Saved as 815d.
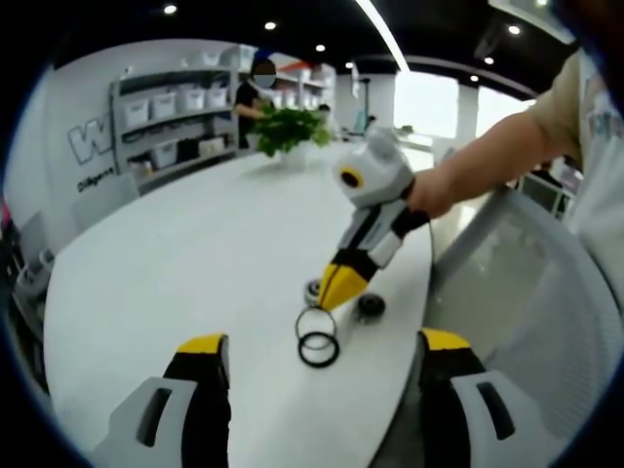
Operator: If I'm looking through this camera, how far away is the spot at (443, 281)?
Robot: 305 mm.
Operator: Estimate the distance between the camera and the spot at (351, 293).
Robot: 192 mm.
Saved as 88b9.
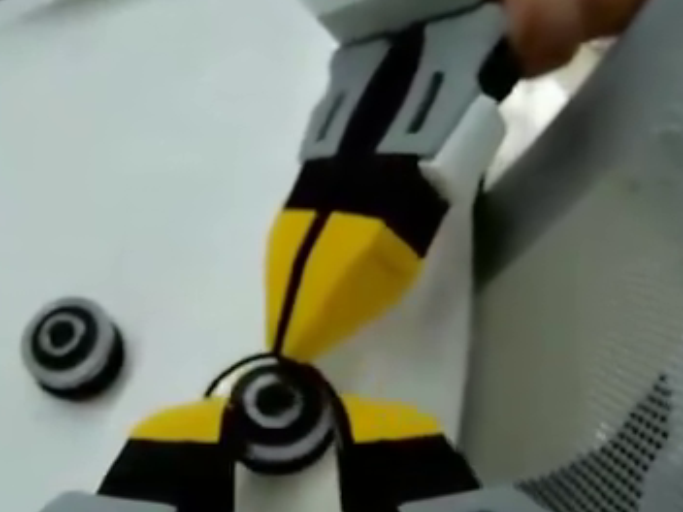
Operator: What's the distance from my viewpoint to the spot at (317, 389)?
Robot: 138 mm.
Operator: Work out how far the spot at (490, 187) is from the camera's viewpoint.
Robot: 243 mm.
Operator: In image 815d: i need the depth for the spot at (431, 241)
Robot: 392 mm.
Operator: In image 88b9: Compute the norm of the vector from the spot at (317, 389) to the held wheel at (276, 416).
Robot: 17 mm.
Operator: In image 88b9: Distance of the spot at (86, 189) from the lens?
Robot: 216 mm.
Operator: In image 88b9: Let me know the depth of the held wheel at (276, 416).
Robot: 130 mm.
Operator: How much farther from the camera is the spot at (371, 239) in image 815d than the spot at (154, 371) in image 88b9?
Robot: 43 mm.
